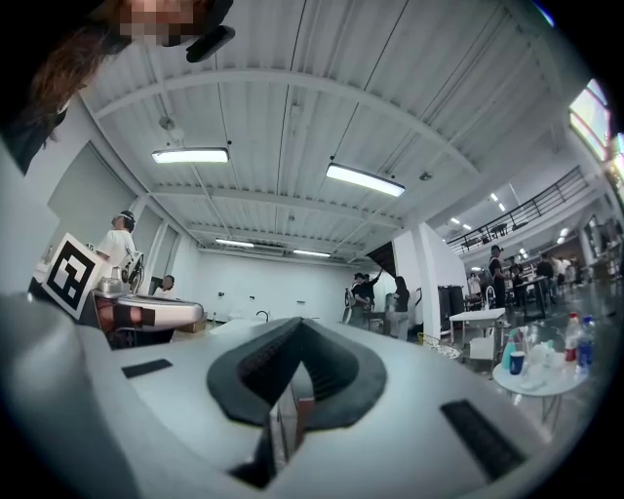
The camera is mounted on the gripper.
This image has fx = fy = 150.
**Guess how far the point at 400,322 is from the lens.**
247 centimetres, roughly.

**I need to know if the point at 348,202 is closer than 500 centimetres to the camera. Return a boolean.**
true

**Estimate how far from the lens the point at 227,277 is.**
466 centimetres.

